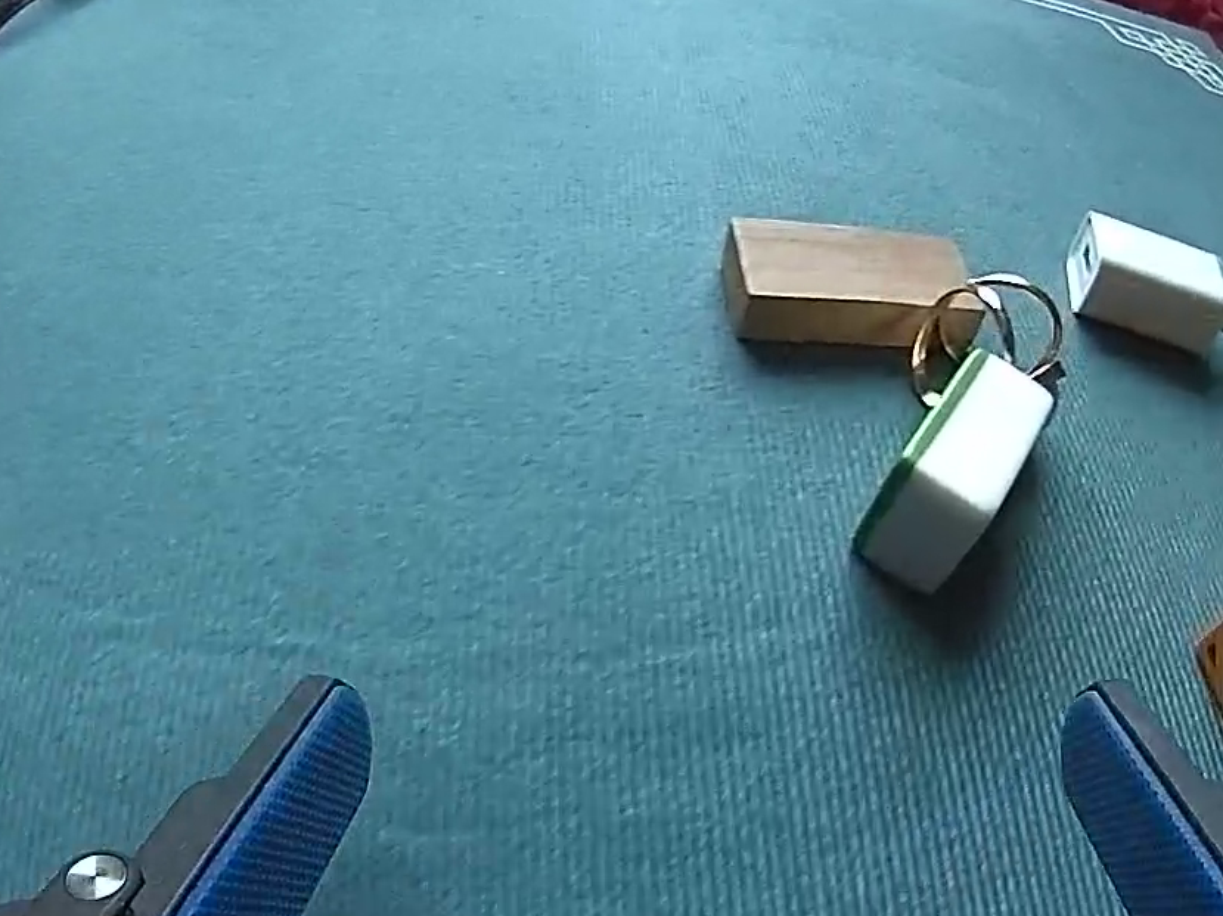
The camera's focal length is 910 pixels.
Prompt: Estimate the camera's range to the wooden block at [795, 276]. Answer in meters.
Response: 0.198m.

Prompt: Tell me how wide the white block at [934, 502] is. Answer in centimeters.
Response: 1.9cm.

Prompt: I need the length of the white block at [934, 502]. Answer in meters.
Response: 0.046m.

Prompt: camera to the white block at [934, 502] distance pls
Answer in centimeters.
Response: 15.2cm.

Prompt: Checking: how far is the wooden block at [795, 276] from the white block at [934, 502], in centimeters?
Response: 6.8cm.

